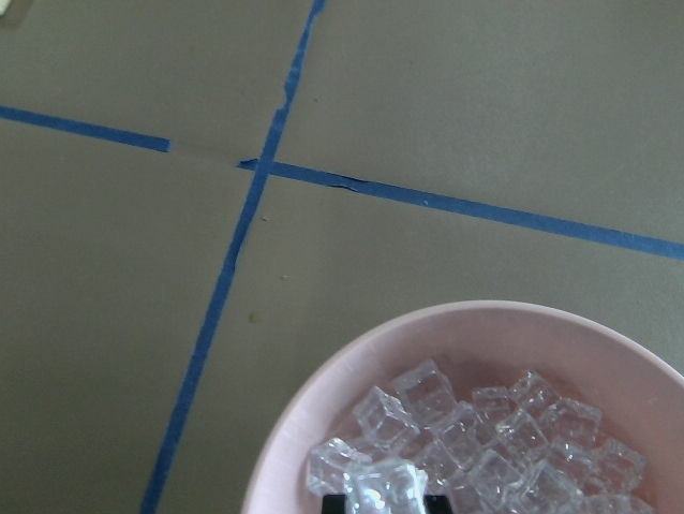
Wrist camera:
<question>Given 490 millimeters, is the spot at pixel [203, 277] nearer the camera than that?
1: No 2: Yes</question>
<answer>2</answer>
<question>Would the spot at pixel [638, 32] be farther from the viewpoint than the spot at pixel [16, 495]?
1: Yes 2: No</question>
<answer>1</answer>
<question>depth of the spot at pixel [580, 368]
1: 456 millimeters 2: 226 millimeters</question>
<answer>2</answer>
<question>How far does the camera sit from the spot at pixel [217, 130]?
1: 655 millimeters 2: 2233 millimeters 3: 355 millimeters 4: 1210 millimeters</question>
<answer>3</answer>
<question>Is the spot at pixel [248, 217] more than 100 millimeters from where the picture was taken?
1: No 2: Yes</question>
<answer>2</answer>
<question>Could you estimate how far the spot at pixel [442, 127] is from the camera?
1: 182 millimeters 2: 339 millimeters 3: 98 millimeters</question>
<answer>2</answer>
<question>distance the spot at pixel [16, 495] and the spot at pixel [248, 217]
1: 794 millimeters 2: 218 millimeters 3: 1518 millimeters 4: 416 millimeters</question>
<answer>2</answer>
